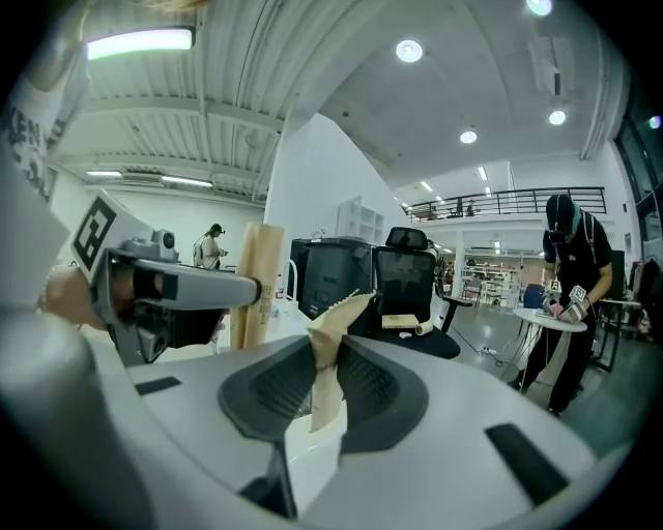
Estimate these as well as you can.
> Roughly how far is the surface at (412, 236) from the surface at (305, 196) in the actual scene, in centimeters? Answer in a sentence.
A string stretched from the surface at (412, 236) to the surface at (305, 196) would measure 152.1cm.
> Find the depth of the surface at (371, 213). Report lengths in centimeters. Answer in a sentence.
The distance between the lens and the surface at (371, 213) is 253.3cm.
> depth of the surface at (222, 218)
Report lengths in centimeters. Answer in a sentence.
The surface at (222, 218) lies at roughly 321.2cm from the camera.
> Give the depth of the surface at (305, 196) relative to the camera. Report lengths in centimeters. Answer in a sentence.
The photo places the surface at (305, 196) at a depth of 201.2cm.
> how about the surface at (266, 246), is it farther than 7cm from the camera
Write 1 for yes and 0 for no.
1
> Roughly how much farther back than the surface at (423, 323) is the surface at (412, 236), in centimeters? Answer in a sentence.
Depth-wise, the surface at (412, 236) exceeds the surface at (423, 323) by 27.1cm.
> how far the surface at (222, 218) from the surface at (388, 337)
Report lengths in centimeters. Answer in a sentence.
The vector from the surface at (222, 218) to the surface at (388, 337) has a length of 409.4cm.
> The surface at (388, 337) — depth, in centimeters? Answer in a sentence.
The distance between the camera and the surface at (388, 337) comes out to 74.5cm.
